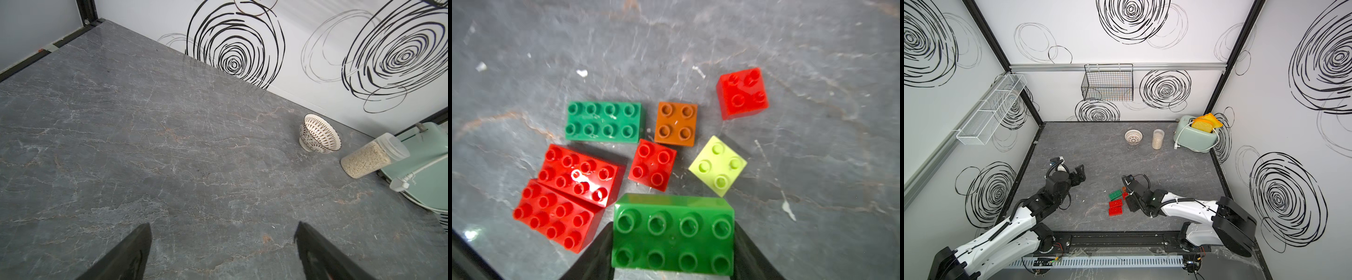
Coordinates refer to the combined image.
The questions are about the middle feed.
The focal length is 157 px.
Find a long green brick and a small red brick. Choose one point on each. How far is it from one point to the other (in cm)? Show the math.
Long green brick: pixel (673, 239), depth ≈ 7.9 cm
Small red brick: pixel (653, 165), depth ≈ 12.3 cm
Difference across the image ≈ 3.2 cm
Depth difference = 12.3 - 7.9 = 4.4 cm
Straight-line distance = √(difference across the image² + depth difference²) = √(3.2² + 4.4²) = 5.4 cm
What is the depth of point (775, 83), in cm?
14.1
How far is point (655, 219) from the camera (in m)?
0.080
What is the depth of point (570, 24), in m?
0.166
